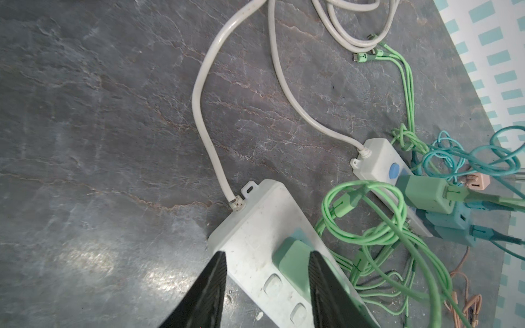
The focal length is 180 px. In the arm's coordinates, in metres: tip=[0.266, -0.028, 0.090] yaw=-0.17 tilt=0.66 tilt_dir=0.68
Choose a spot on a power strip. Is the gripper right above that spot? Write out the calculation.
Power strip: at (254, 230)
Going straight down, the gripper lands at: (232, 230)
Error right in the image ~ 0.018 m
Error up in the image ~ -0.003 m
Image right, in the arm's axes = (cos(yaw), sin(yaw)) = (cos(-0.17), sin(-0.17)) = (0.986, -0.169)
Image up, in the arm's axes = (-sin(yaw), cos(yaw)) = (0.169, 0.986)
Move = error right * image right + error up * image up = 0.018 * (0.986, -0.169) + (-0.003) * (0.169, 0.986) = (0.017, -0.006) m
Goal = tip + move = (0.266, -0.028) + (0.017, -0.006) = (0.283, -0.034) m
Length of the move = sqrt(0.017**2 + (-0.006)**2) = 0.018 m
Lined up (within 0.02 m)? 0.018 < 0.02, so yes
